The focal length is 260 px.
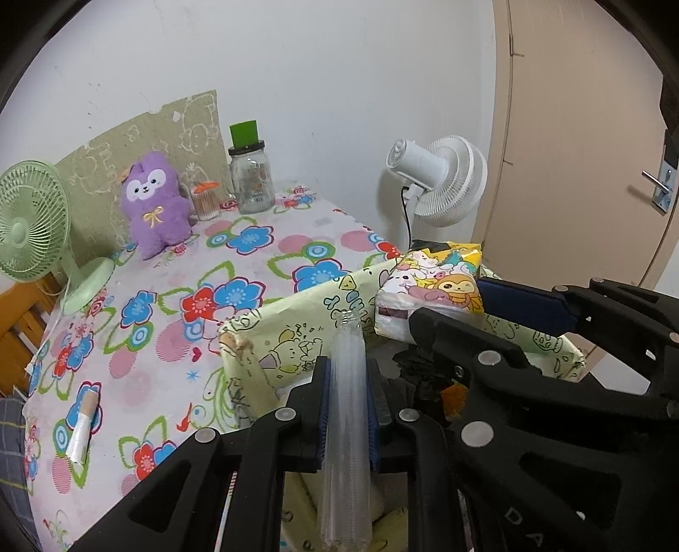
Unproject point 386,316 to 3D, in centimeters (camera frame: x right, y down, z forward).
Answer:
(2.1, 0.9, 12.0)

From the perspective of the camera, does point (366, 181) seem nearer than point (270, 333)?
No

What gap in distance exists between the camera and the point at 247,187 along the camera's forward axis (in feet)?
1.49

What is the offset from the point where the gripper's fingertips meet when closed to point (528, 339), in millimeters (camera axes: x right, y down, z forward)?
(134, -4, 21)

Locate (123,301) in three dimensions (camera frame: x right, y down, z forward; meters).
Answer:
(-0.365, 0.007, 0.323)

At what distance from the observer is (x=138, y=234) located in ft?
1.24

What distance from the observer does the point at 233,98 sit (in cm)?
42.6

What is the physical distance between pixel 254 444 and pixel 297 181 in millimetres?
666

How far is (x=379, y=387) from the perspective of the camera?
0.10m

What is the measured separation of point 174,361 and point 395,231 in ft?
2.88

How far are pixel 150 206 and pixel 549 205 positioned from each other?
1256 millimetres

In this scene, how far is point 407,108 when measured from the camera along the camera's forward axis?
2.137 feet

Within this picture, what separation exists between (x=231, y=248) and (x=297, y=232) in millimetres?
114

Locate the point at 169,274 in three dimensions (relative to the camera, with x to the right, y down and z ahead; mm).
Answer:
(-287, -37, 364)

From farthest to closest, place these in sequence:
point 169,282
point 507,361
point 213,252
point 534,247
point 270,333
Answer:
1. point 534,247
2. point 213,252
3. point 169,282
4. point 270,333
5. point 507,361

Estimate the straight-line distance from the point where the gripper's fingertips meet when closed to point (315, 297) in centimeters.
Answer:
5.5

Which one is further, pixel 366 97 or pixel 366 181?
pixel 366 181

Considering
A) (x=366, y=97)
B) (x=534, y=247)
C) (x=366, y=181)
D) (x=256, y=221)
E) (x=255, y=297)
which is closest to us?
(x=255, y=297)

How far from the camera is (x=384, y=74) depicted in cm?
54.3

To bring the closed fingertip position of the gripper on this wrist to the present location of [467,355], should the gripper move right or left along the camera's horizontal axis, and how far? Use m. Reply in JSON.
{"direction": "right", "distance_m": 0.043}

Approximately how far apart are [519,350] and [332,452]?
0.07 meters

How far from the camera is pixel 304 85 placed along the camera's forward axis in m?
0.48

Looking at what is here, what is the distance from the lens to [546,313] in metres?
0.09

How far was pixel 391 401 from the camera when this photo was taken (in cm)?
8.8

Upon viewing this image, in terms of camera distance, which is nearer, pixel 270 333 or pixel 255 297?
pixel 270 333

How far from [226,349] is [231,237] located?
1.140 feet

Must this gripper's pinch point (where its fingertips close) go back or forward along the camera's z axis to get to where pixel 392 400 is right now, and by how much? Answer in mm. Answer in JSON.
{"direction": "back", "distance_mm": 42}
